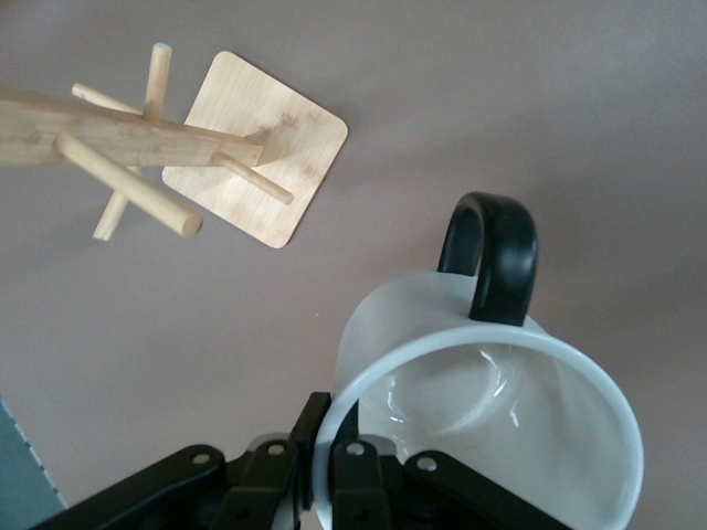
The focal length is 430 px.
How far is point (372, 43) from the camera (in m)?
0.444
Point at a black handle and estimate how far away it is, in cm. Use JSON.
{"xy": [492, 229], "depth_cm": 11.5}
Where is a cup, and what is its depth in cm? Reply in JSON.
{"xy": [475, 385], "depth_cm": 19.0}
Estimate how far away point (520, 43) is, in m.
0.434
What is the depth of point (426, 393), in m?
0.192
